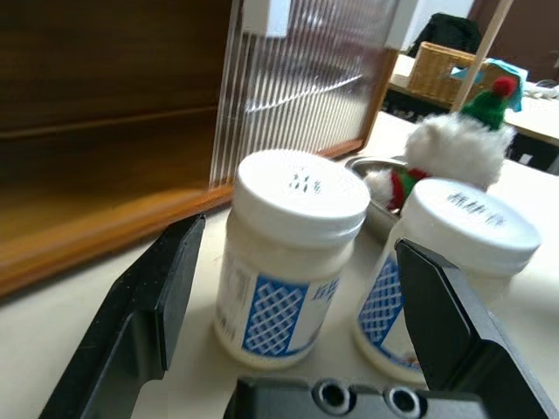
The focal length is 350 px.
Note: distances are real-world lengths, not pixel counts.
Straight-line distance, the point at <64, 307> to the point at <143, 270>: 14 centimeters.
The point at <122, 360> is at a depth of 6 centimeters.
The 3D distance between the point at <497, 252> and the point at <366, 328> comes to 8 centimeters.
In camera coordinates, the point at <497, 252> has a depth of 14 centimeters.
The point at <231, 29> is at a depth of 20 centimeters.
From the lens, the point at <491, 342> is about 7 centimeters away.
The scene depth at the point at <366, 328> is 19 centimeters.
